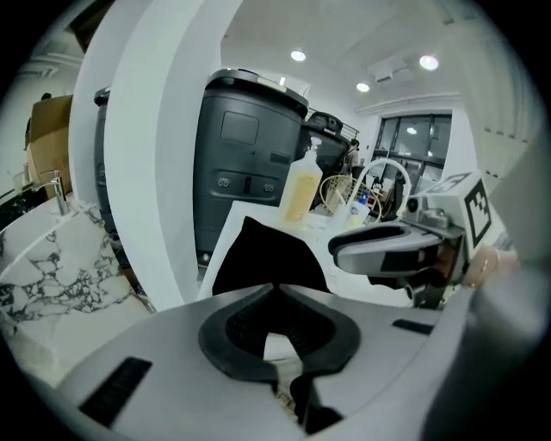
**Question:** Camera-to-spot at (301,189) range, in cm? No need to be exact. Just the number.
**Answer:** 41

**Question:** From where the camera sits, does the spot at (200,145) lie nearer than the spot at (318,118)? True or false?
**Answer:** true

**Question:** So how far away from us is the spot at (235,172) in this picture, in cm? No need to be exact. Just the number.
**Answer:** 57

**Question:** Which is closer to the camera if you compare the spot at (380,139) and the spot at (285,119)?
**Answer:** spot at (285,119)

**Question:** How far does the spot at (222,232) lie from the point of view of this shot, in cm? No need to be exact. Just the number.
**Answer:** 31

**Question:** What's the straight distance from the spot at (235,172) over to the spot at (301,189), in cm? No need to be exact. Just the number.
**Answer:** 34

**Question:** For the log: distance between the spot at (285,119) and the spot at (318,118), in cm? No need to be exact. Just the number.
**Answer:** 56

